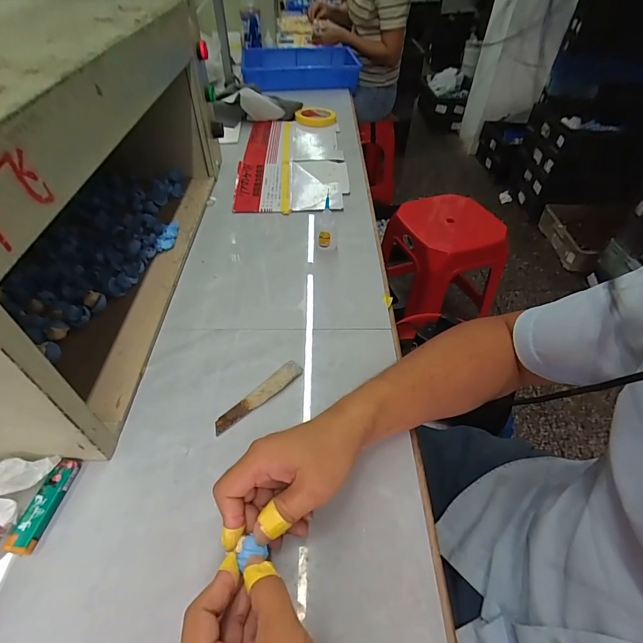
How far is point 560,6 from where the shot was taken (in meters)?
1.84

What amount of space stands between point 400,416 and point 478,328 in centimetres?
14.3

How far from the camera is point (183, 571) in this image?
31.0 cm

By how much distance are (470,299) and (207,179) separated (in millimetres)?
1199

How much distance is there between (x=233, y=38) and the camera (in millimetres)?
1198

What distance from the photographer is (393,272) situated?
148.4 cm

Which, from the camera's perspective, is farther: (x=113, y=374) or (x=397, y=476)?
(x=113, y=374)

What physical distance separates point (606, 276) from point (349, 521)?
1.62m

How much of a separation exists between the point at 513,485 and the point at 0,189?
1.995 feet

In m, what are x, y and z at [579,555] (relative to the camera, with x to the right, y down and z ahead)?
(0.233, 0.211, 0.336)

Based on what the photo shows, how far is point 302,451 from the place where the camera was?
0.998 ft

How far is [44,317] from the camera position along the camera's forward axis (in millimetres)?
464

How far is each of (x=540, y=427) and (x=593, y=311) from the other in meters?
1.03

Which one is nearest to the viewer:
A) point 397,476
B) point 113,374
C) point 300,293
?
point 397,476

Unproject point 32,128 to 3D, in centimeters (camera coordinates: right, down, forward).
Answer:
(-20.9, -14.0, 26.8)

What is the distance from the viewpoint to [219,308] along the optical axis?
1.697 ft

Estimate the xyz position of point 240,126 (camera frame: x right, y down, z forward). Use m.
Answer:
(-0.196, -0.475, 0.903)

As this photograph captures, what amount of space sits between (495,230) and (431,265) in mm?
214

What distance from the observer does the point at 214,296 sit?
1.751 ft

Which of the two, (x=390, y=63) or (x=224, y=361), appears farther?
(x=390, y=63)

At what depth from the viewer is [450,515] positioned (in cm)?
50.8

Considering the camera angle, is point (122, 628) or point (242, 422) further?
point (242, 422)

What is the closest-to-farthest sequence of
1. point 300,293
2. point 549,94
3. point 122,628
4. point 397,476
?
point 122,628, point 397,476, point 300,293, point 549,94
